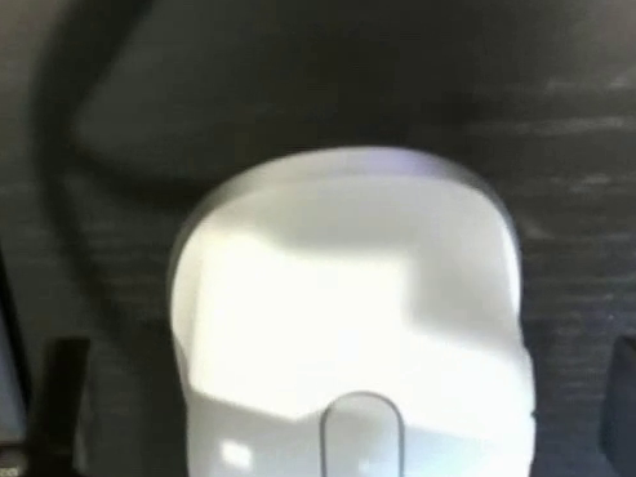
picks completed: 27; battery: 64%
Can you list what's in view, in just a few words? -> White mouse-like object, dark surface, blurry dark cable-like shape, dark gripper parts at the edges
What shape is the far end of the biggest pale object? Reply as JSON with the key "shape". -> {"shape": "rounded"}
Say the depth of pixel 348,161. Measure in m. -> 0.151 m
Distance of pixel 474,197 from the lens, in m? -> 0.157 m
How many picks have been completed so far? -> 27 picks have been completed so far.
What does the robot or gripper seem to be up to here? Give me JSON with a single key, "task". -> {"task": "possibly reaching for the white object below the camera"}
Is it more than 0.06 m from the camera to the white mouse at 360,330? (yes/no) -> Yes
